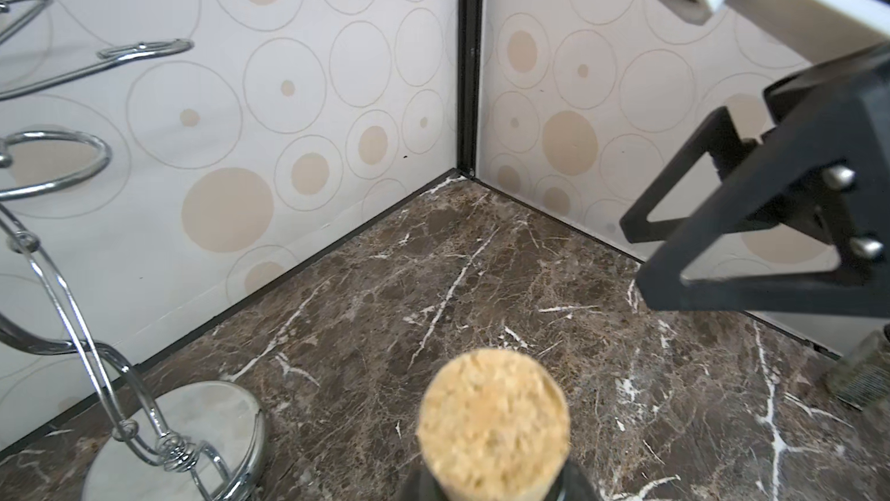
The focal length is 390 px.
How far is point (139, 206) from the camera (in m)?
0.404
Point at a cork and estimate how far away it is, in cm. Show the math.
Location: (495, 423)
Edge pixels: (424, 394), (558, 472)
Size in pixels = √((558 − 424)² + (472 − 394)²) = 155 px
True size ≈ 2.3 cm
Depth = focal length × true size / size in pixels = 390 × 2.3 / 155 = 5.8 cm
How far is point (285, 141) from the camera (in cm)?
49.9
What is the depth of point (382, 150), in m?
0.632
